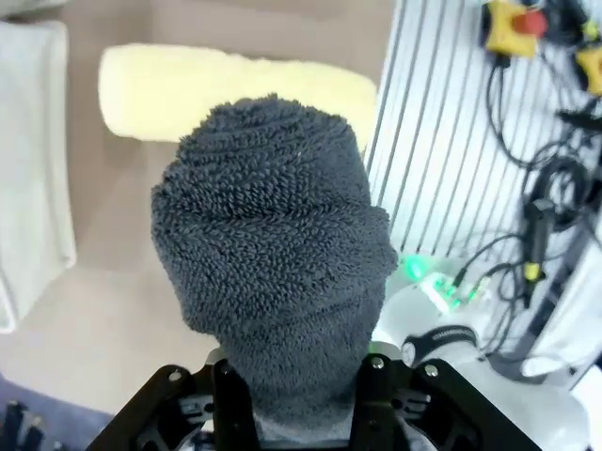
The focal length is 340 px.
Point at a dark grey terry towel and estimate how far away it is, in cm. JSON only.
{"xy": [270, 237], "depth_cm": 8.2}
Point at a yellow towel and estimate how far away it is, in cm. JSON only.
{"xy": [157, 89], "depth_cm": 22.2}
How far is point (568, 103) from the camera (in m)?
0.451
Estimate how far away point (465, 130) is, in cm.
46.6
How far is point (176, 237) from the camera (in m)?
0.083
